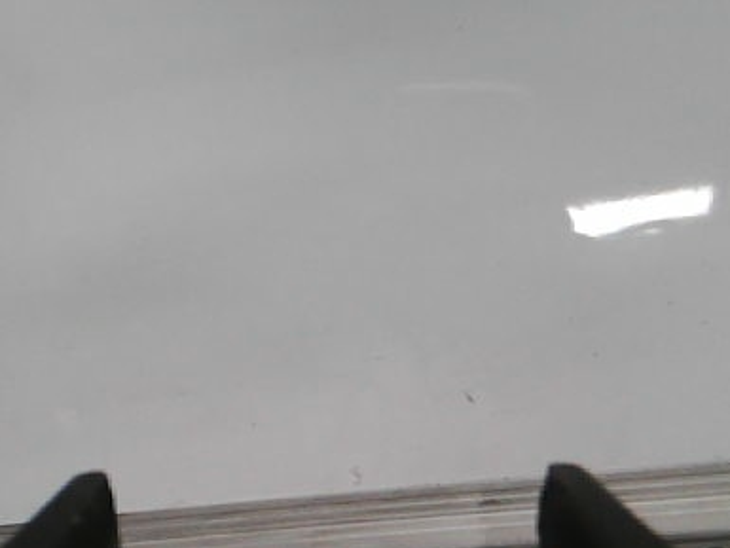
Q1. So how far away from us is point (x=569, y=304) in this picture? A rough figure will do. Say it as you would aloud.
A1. Twenty-five centimetres

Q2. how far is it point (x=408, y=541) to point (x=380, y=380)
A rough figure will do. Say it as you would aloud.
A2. Five centimetres

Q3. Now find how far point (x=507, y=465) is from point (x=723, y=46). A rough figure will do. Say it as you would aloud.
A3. Twelve centimetres

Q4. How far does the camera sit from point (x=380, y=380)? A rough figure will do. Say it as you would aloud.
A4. Twenty-six centimetres

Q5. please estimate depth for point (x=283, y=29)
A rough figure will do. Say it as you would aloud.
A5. Twenty-five centimetres

